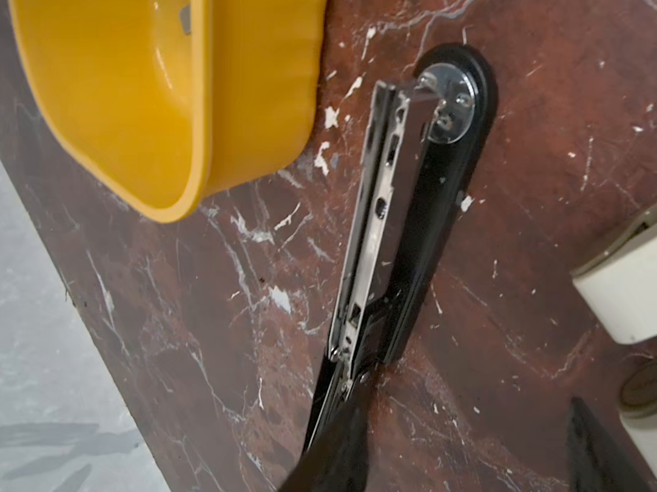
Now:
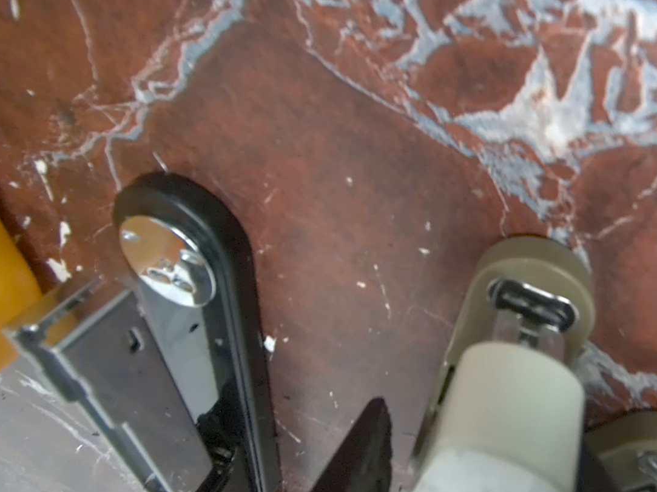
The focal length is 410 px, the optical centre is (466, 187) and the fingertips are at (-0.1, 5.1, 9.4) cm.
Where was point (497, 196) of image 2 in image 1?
out of view
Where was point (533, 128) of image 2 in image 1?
out of view
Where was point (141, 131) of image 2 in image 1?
[461, 12]
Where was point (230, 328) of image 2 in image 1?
[456, 170]
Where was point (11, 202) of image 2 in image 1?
[330, 58]
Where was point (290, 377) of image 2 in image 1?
[467, 240]
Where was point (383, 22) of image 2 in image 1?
out of view
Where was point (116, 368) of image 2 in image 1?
[409, 140]
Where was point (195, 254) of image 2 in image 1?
[469, 98]
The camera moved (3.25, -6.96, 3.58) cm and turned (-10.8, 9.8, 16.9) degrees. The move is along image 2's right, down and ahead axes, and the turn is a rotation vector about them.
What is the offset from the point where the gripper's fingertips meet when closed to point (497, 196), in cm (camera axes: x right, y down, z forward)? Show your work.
In image 1: out of view, so can't triangulate
Estimated depth ≈ 8.6 cm
Right of the camera = (x - centre x) * depth / focal length = (497 - 466) * 8.6 / 410 = 0.7 cm
Down from the camera = (y - centre y) * depth / focal length = (196 - 187) * 8.6 / 410 = 0.2 cm
Offset = (right, down, depth) - fingertips = (0.7, 0.2, 8.6) - (-0.1, 5.1, 9.4) = (0.8, -4.9, -0.8) cm
If I closed now, would that point be between the fingertips? no
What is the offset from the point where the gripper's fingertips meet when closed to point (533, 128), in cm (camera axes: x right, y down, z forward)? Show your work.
In image 1: out of view, so can't triangulate
Estimated depth ≈ 7.7 cm
Right of the camera = (x - centre x) * depth / focal length = (533 - 466) * 7.7 / 410 = 1.3 cm
Down from the camera = (y - centre y) * depth / focal length = (128 - 187) * 7.7 / 410 = -1.1 cm
Offset = (right, down, depth) - fingertips = (1.3, -1.1, 7.7) - (-0.1, 5.1, 9.4) = (1.4, -6.2, -1.7) cm
If I closed now, would that point be between the fingertips? no
